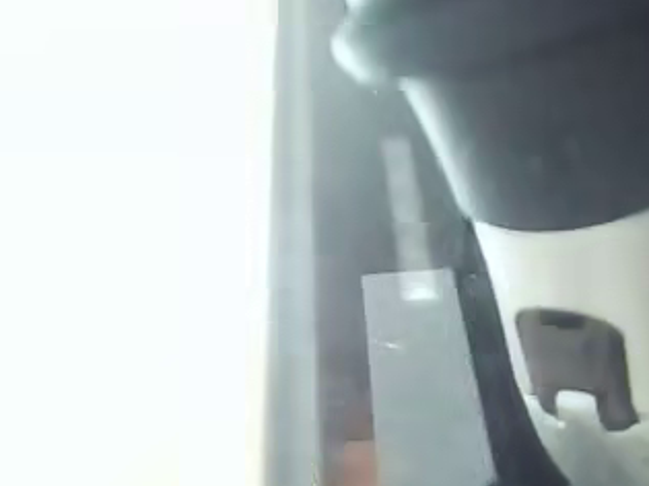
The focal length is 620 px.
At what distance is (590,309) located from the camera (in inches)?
3.33

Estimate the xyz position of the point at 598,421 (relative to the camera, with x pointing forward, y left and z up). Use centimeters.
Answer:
(9.4, -4.5, -2.9)

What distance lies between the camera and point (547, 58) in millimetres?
68

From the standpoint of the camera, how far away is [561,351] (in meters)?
0.089

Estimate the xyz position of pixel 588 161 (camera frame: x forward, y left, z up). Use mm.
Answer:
(74, -32, 10)

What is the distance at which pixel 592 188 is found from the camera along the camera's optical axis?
0.075m

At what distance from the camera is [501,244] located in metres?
0.085

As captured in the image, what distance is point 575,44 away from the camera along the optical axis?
66mm

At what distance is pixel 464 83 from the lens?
2.87 inches

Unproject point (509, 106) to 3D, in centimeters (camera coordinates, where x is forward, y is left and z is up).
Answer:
(7.3, -2.1, 1.6)

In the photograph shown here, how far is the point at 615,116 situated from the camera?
7.0 cm

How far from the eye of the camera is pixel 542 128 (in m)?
0.073
